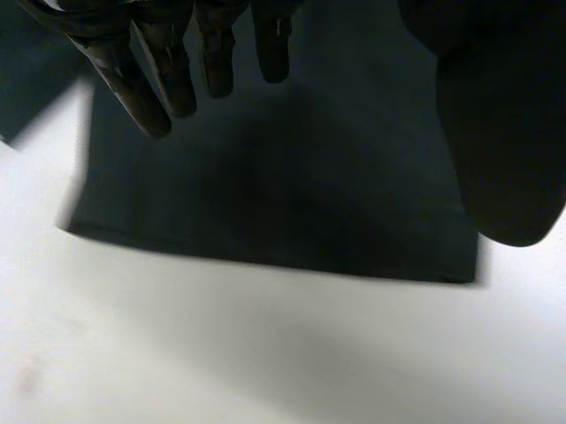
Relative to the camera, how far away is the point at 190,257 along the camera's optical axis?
23.9cm

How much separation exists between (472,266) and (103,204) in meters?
0.262

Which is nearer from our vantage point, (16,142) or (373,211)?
(373,211)

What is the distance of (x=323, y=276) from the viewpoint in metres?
0.217

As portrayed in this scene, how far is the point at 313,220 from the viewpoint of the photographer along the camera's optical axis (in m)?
0.227

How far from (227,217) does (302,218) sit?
5.2cm

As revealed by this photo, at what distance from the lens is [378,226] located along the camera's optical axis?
0.711ft

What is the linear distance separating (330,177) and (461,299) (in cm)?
10.7

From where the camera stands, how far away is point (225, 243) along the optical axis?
0.237m

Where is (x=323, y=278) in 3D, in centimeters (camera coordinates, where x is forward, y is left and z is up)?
(21.6, -2.5, -4.0)

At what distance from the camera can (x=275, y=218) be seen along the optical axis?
23.4cm

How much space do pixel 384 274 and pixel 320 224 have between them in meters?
0.050

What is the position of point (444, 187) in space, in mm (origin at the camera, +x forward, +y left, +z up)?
(211, -98, 17)

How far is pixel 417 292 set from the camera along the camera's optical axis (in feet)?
0.665

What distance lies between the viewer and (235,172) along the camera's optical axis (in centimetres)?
24.7

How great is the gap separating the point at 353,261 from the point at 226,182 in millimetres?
104

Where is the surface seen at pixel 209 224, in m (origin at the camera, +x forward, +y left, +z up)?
(0.243, 0.052, -0.007)

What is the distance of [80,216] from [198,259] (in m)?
0.110

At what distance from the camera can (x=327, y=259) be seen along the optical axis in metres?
0.220

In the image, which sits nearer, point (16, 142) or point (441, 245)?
point (441, 245)
